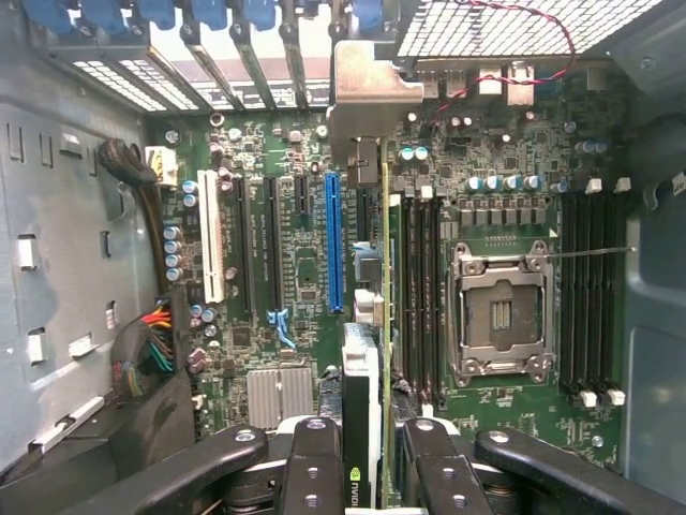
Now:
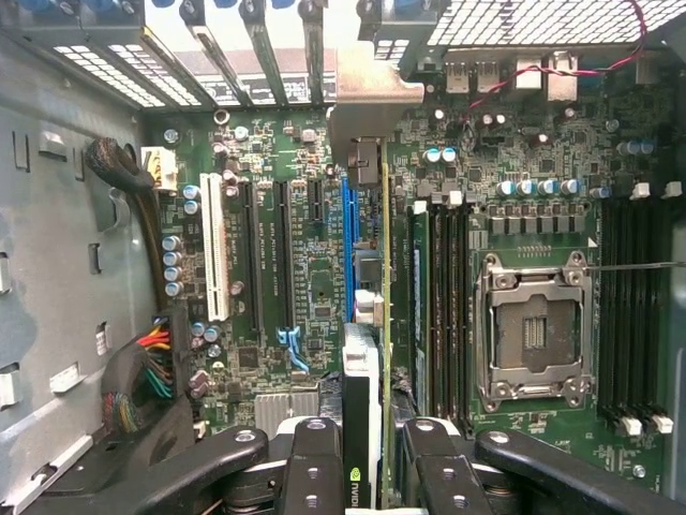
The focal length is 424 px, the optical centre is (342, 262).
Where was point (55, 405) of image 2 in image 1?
[73, 366]
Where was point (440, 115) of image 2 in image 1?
[413, 117]
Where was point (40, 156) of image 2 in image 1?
[60, 154]
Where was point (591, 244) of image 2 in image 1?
[552, 234]
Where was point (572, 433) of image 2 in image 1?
[537, 407]
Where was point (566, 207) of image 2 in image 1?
[529, 201]
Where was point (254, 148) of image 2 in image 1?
[246, 148]
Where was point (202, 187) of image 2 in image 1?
[199, 182]
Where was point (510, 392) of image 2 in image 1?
[479, 368]
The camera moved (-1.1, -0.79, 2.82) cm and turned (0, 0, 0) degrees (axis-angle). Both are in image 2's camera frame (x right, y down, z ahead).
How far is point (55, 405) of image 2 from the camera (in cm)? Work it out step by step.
Match in image 1: (73, 366)
Lens distortion: small
With the camera's turn undone = (73, 366) rotated by (0, 0, 0) degrees = (73, 366)
Disparity in y = 366 - 405 = -39 px
Pixels from centre = 366 - 262 = 104 px
Depth = (focal length * move down - pixels from centre * move ahead) / disparity = (424 * (-0.79) - 104 * 2.82) / (-39) = (-334.96 - 293.28) / (-39) = -628.24 / (-39) = 16.1 cm
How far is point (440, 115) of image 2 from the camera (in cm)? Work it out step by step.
Match in image 1: (413, 117)
Lens distortion: small
With the camera's turn undone = (413, 117) rotated by (0, 0, 0) degrees = (413, 117)
Disparity in x = 413 - 440 = -27 px
Pixels from centre = 413 - 342 = 71 px
Depth = (focal length * move right - pixels from centre * move ahead) / disparity = (424 * (-1.1) - 71 * 2.82) / (-27) = (-466.4 - 200.22) / (-27) = -666.62 / (-27) = 24.7 cm
